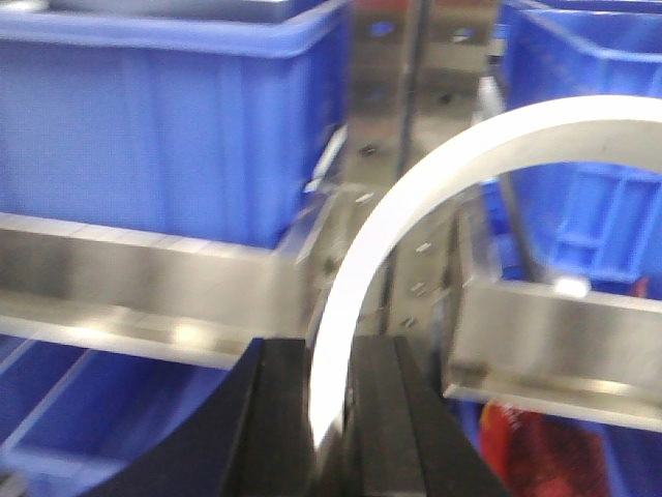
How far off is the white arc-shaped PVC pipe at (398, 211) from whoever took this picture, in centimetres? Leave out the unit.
11.3

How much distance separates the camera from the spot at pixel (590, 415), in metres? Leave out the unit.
0.390

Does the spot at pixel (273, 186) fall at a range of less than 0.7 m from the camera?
yes

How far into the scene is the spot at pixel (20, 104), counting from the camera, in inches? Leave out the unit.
14.8

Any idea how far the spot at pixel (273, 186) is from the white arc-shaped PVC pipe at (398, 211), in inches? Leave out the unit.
11.2

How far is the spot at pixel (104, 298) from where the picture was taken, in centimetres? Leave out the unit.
42.0

